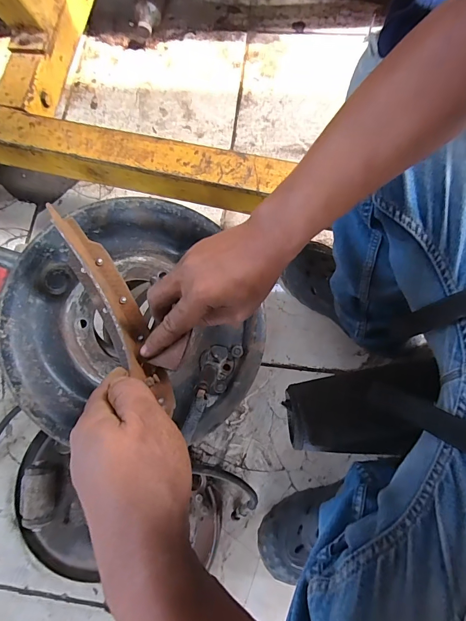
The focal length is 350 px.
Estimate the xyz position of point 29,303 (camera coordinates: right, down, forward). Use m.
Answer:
(-0.212, -0.007, 0.369)

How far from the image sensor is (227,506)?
0.587 m

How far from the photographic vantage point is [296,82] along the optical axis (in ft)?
2.670

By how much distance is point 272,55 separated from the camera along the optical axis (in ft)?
2.764

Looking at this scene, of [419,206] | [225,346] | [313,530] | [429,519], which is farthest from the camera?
[313,530]

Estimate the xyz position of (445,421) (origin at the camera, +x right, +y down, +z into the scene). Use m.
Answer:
(0.190, 0.099, 0.317)

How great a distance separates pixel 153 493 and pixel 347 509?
1.109 ft

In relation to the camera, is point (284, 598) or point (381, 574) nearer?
point (381, 574)

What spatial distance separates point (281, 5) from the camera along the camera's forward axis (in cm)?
87.8

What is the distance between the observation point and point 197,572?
16.9 cm

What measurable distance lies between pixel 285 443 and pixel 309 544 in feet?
0.483

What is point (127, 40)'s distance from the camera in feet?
2.777

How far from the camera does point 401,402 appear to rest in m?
0.363

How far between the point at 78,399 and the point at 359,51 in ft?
3.102

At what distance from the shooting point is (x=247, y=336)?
388 millimetres

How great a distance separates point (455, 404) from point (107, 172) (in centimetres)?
59.9

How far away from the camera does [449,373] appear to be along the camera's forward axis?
0.367m

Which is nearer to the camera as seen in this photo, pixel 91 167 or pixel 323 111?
pixel 91 167

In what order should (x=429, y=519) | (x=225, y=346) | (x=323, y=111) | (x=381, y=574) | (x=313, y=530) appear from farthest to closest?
(x=323, y=111) → (x=313, y=530) → (x=225, y=346) → (x=429, y=519) → (x=381, y=574)

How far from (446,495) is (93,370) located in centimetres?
33.2

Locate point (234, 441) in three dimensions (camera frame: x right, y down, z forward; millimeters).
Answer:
(3, 228, 618)

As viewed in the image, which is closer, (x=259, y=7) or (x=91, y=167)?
(x=91, y=167)

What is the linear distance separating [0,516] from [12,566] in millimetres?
79
